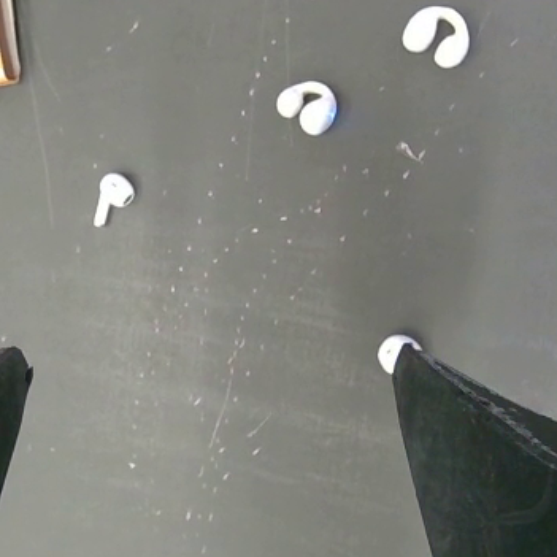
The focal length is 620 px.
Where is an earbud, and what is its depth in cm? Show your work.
Location: (421, 29)
Opposite edges: (409, 19), (469, 49)
Apparent span = √((469 - 409)² + (49 - 19)²) = 67 px
Real span ≈ 2.8 cm
Distance = focal length · real span / apparent span = 620 · 2.8 / 67 = 25.9 cm
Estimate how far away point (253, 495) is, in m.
0.319
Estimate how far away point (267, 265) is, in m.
0.310
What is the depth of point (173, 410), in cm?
33.4
